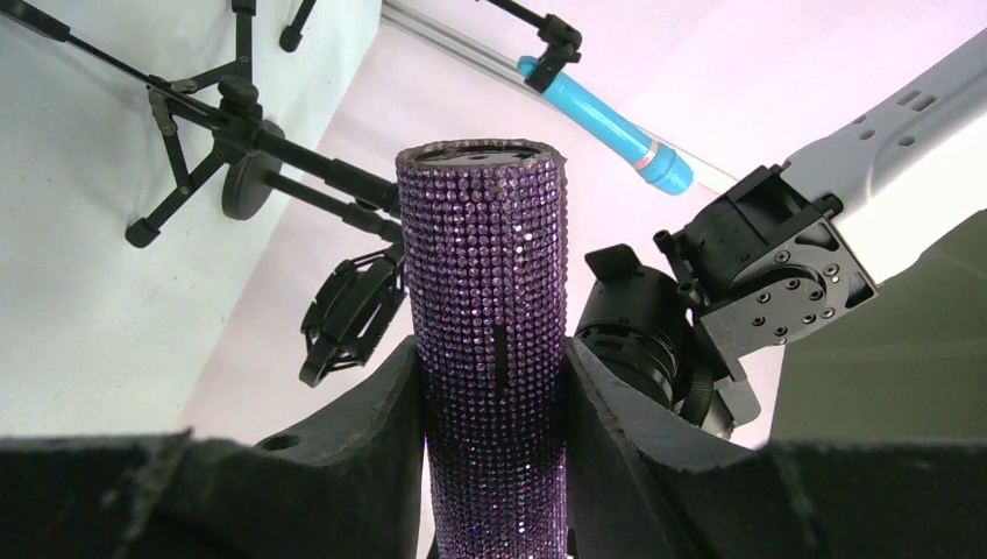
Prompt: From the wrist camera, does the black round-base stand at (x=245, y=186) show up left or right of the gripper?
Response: left

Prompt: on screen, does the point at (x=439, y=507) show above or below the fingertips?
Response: below

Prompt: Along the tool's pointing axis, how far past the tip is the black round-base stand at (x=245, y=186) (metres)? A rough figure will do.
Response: ~0.31m

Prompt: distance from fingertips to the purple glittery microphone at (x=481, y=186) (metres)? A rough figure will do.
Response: ~0.07m

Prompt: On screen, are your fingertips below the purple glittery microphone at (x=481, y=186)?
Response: yes

